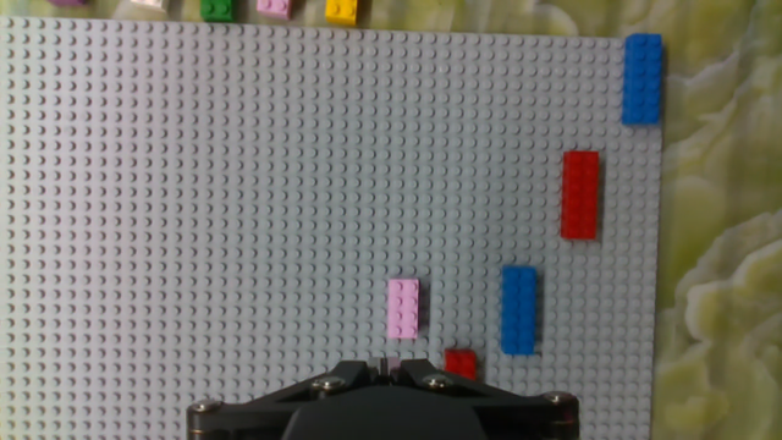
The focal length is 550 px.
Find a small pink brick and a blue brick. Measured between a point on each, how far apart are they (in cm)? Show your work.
Small pink brick: at (403, 287), depth ≈ 29.4 cm
Blue brick: at (642, 93), depth ≈ 29.3 cm
Gap across the image ≈ 16.2 cm
Depth gap = 29.4 − 29.3 = 0.1 cm
Total distance = √(gap across the image² + depth gap²) = √(16.2² + 0.1²) = 16.2 cm
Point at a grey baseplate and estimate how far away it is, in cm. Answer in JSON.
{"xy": [253, 169], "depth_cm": 29.5}
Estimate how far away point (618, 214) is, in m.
0.30
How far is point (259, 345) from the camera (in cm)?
29.9
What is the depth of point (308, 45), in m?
0.29
